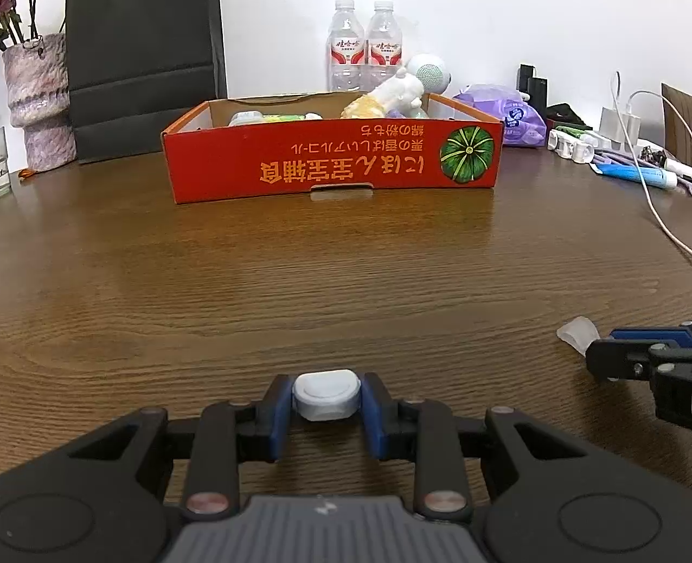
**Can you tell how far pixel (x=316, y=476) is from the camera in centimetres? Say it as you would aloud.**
fourteen centimetres

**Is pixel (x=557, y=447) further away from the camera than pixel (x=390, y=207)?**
nope

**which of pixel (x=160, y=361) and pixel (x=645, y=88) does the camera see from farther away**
pixel (x=645, y=88)

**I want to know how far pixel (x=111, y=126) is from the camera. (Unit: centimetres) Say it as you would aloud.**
fifty-three centimetres

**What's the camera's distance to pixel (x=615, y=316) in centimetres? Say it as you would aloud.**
twenty-two centimetres

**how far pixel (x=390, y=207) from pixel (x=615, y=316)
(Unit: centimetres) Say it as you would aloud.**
twenty-one centimetres

